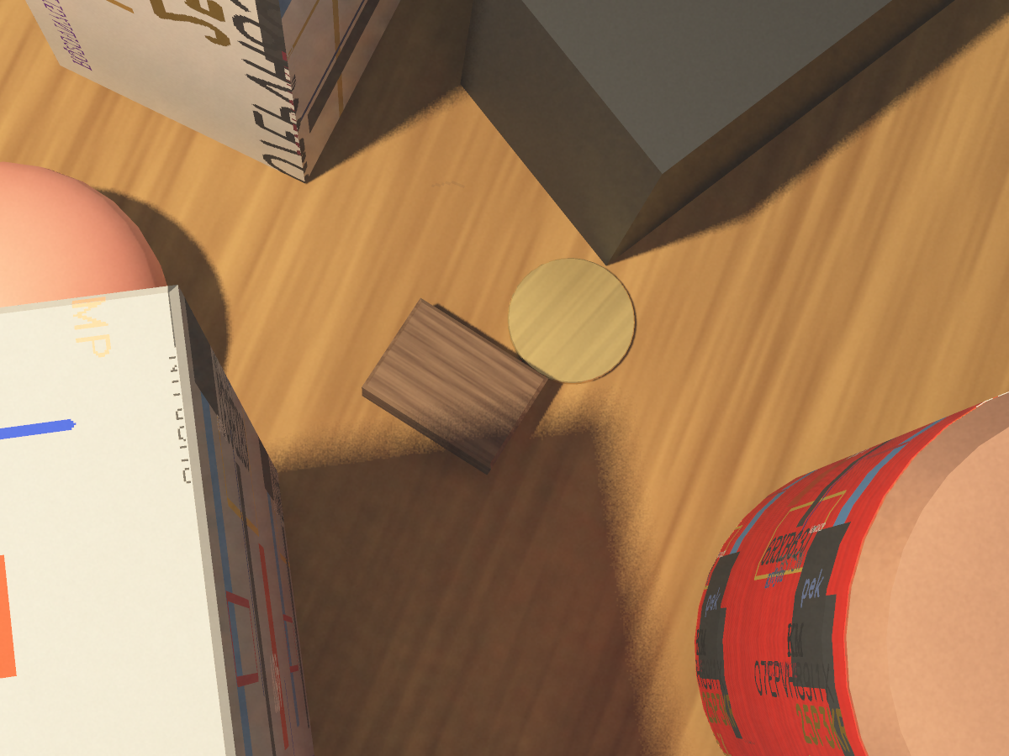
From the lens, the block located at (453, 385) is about 0.31 meters away.
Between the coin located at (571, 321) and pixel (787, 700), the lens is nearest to pixel (787, 700).
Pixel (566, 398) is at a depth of 0.32 meters.
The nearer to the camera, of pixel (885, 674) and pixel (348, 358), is pixel (885, 674).
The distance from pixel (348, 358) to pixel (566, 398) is 0.04 meters.
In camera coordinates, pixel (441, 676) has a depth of 0.31 meters.
